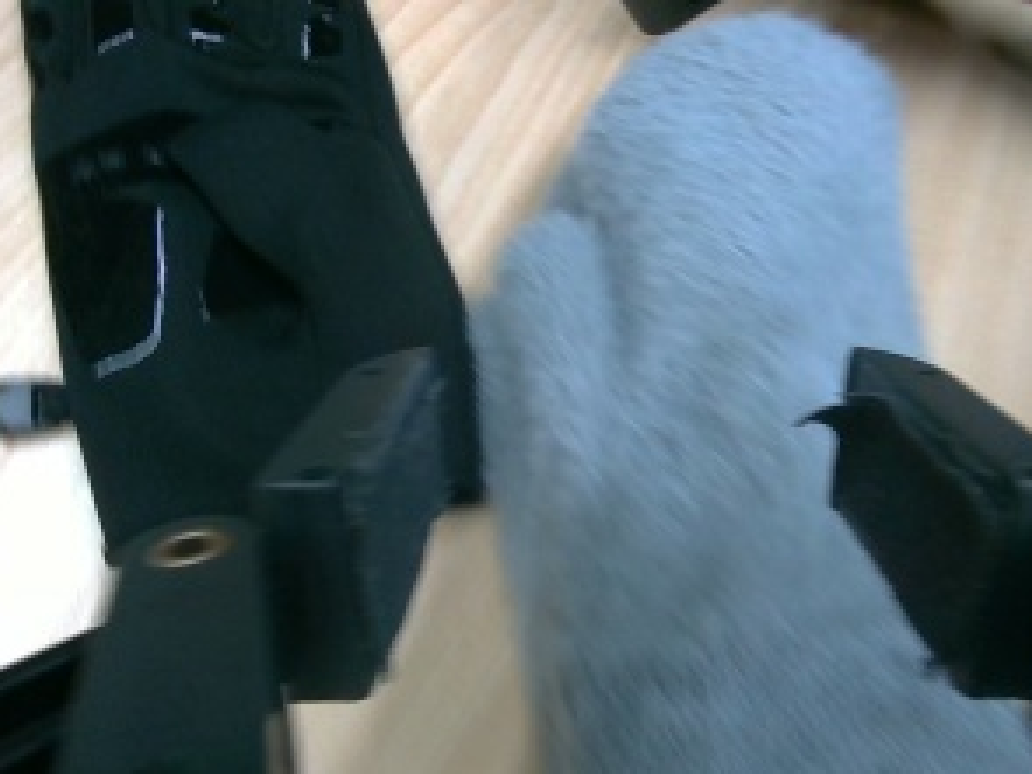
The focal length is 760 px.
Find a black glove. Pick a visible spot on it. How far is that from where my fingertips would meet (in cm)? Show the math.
Where the fingertips would meet: pixel (655, 434), depth ≈ 11.2 cm
Black glove: pixel (246, 253), depth ≈ 18.8 cm
Ahead = object depth - fingertip depth = 18.8 - 11.2 = 7.6 cm
Right of the fingertips ≈ -9.5 cm
Down from the fingertips ≈ -4.3 cm
Straight-line distance = √(ahead² + right² + down²) = √(7.6² + (-9.5)² + (-4.3)²) = 12.9 cm
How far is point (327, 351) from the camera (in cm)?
18.2
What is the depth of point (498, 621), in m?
0.181
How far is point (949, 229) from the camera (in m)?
0.273
